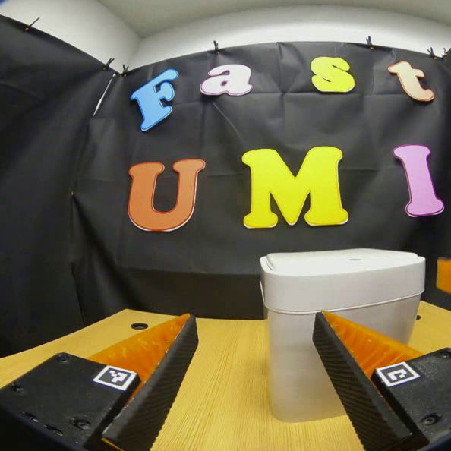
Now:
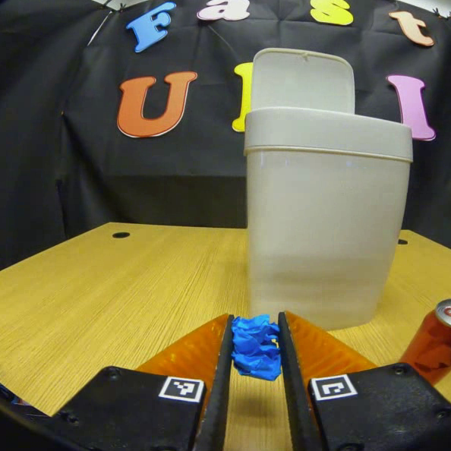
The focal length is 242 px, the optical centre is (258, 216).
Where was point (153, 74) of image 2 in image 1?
[161, 160]
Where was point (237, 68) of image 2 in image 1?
[244, 157]
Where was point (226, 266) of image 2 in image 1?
[246, 364]
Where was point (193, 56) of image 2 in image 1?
[199, 139]
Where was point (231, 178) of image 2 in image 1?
[246, 275]
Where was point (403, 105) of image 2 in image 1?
[411, 179]
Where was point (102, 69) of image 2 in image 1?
[110, 147]
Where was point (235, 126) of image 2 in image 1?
[247, 222]
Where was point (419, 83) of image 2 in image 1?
[424, 151]
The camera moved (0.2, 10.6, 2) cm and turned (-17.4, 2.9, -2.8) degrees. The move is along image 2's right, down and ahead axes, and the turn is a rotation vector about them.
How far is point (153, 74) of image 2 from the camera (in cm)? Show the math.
Same point in image 1: (161, 160)
Lens distortion: too large to triangulate
Depth by eye ≈ 69.4 cm
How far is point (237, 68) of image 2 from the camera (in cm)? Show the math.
Same point in image 1: (244, 157)
Lens distortion: too large to triangulate
Depth by eye ≈ 69.5 cm
